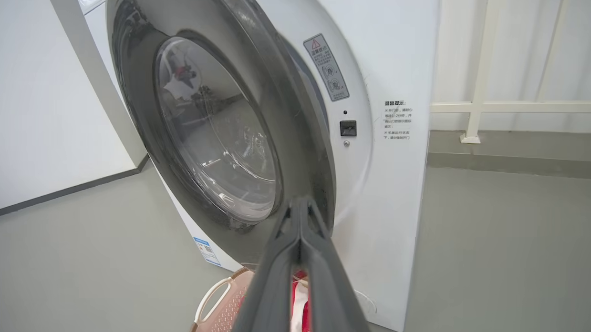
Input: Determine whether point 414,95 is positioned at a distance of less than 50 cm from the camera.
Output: yes
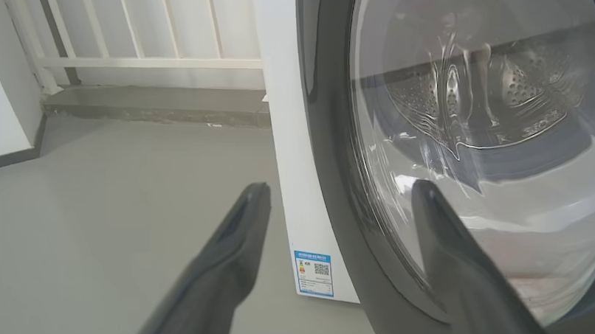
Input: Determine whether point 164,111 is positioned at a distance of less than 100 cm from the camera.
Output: no
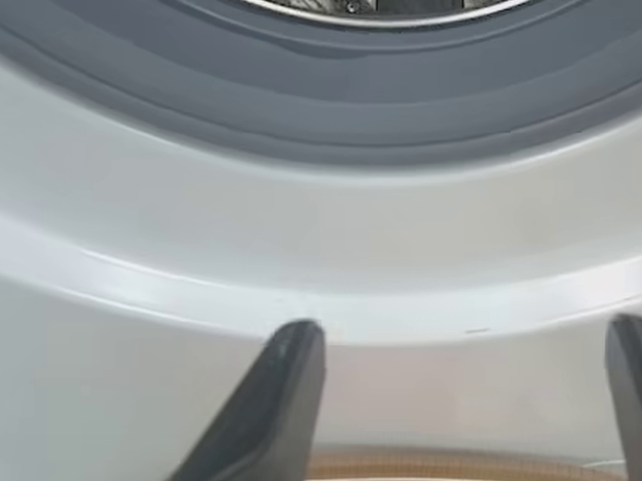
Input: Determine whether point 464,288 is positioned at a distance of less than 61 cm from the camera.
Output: yes
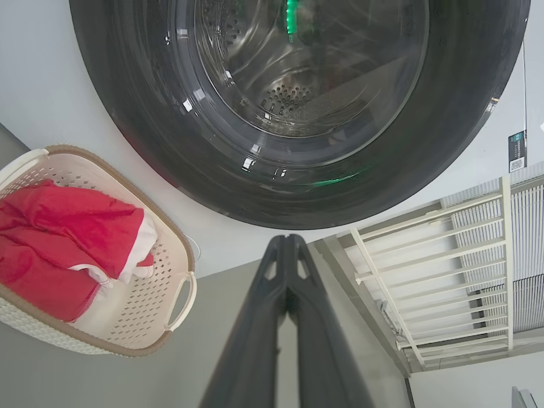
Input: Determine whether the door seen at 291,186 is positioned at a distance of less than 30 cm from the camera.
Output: no
